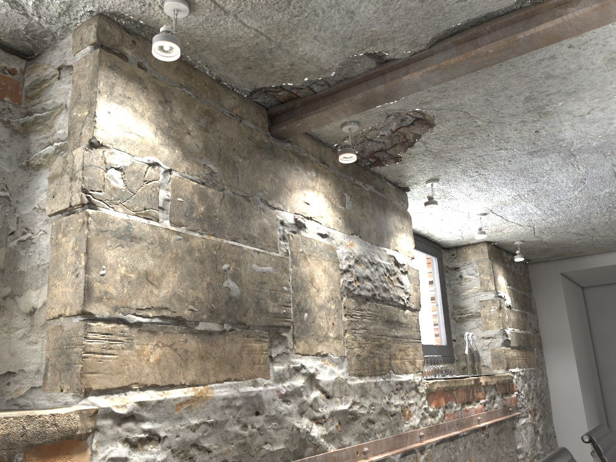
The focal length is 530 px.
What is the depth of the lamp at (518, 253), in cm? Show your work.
Endpoints: (518, 240), (519, 261)
Physical size ≈ 17.7 cm
Size in pixels = √((519 − 518)² + (261 − 240)²) = 21 px
Distance from the camera = focal length × physical size ÷ size in pixels = 530 × 17.7 ÷ 21 = 446.7 cm
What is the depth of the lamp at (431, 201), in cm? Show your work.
Endpoints: (431, 178), (431, 213)
Physical size ≈ 19.5 cm
Size in pixels = 213 − 178 = 35 px
Distance from the camera = focal length × physical size ÷ size in pixels = 530 × 19.5 ÷ 35 = 295.3 cm
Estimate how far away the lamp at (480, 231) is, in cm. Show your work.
Endpoints: (482, 213), (480, 239)
Physical size ≈ 18.2 cm
Size in pixels = √((482 − 480)² + (239 − 213)²) = 26 px
Distance from the camera = focal length × physical size ÷ size in pixels = 530 × 18.2 ÷ 26 = 371.0 cm
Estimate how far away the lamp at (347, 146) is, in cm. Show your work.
Endpoints: (349, 121), (347, 163)
Physical size ≈ 18.1 cm
Size in pixels = √((349 − 347)² + (163 − 121)²) = 42 px
Distance from the camera = focal length × physical size ÷ size in pixels = 530 × 18.1 ÷ 42 = 228.4 cm
